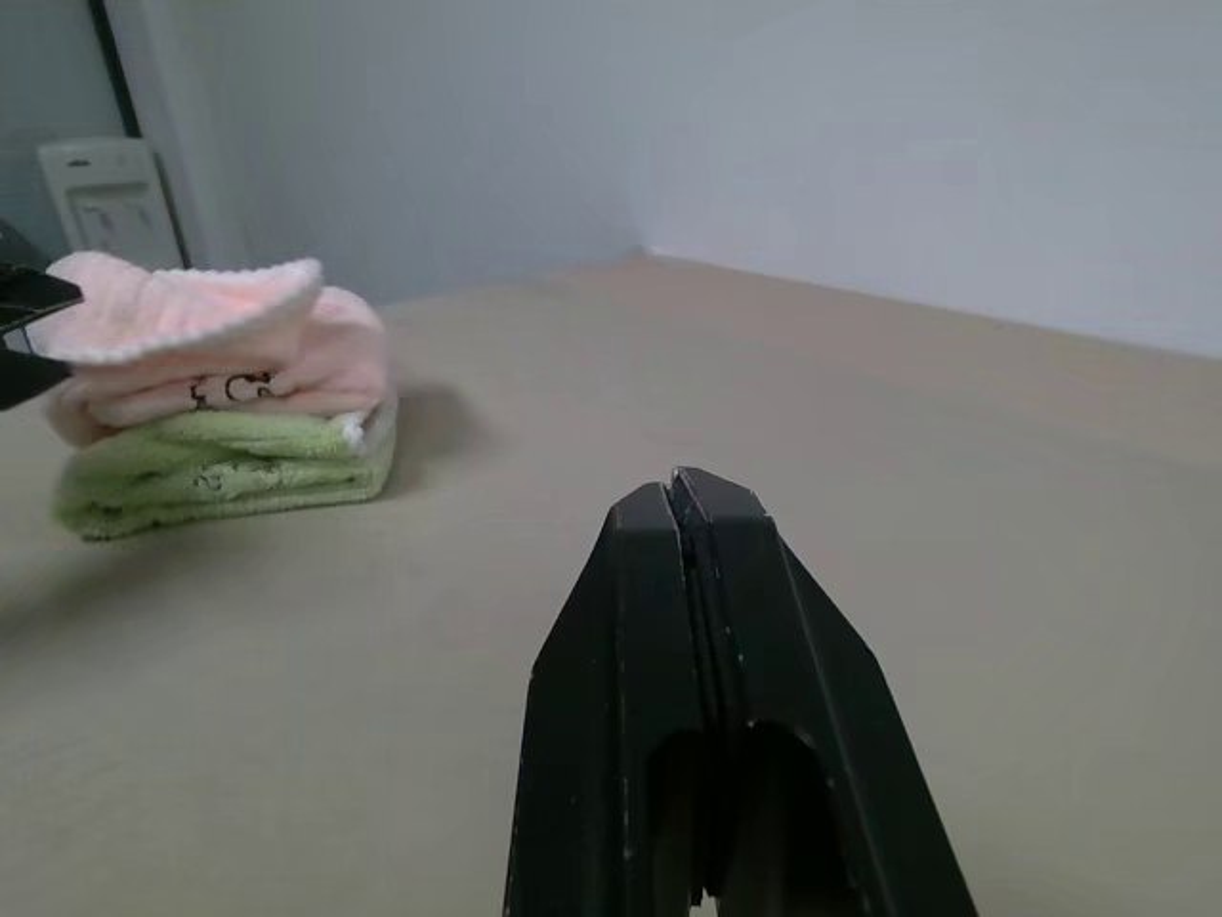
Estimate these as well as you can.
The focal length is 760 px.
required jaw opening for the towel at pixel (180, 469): 5 centimetres
